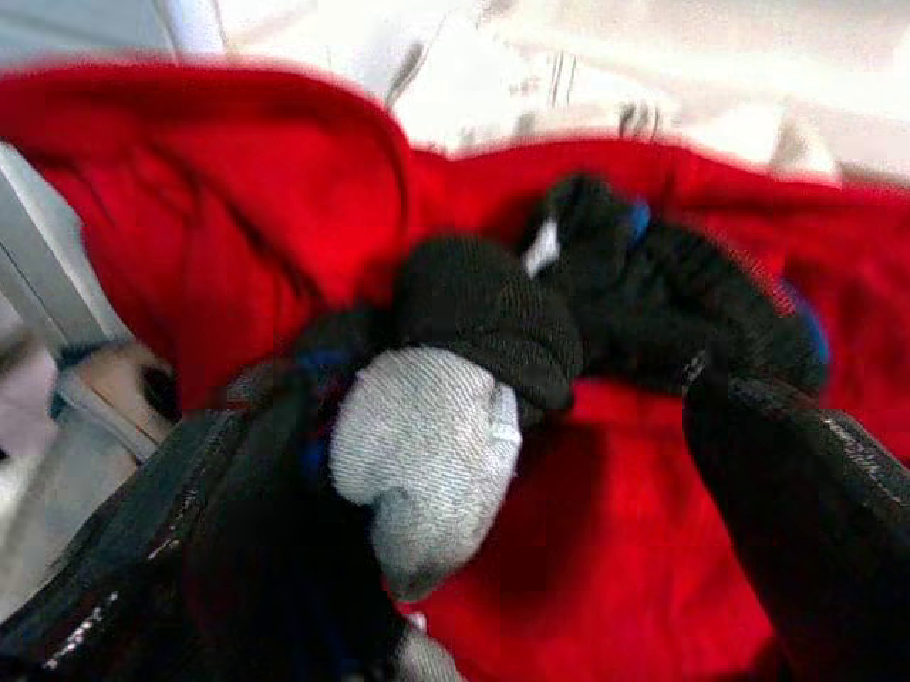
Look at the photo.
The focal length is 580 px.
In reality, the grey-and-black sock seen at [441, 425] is 2.8 centimetres wide.
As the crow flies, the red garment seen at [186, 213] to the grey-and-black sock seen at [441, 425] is 9.0 centimetres.
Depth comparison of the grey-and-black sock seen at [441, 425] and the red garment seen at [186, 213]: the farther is the red garment.
